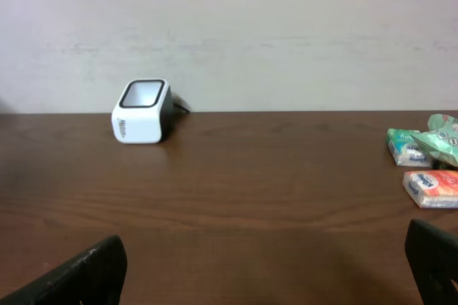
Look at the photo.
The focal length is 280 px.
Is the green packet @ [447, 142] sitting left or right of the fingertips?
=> Right.
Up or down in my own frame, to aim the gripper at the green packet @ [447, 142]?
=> Down.
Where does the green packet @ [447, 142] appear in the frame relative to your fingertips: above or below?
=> Above.
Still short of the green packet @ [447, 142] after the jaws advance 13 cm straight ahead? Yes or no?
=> Yes.
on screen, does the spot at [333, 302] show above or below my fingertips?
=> Below.
